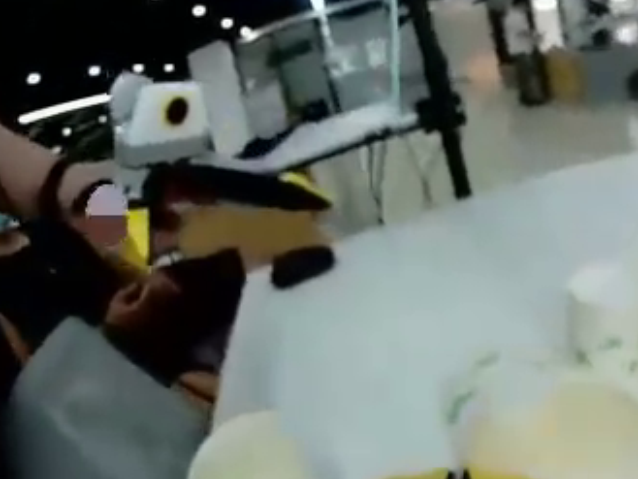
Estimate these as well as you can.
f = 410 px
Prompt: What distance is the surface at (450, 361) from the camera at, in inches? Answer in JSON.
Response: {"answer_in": 12.6}

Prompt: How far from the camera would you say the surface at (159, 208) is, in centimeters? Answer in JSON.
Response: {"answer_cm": 34.1}

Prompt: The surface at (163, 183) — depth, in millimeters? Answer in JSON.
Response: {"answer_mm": 341}

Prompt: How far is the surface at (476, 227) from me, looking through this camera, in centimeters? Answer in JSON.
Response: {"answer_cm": 52.5}

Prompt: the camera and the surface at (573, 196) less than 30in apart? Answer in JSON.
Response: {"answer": true}

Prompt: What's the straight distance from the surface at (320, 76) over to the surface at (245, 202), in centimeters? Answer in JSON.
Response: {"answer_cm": 624.7}

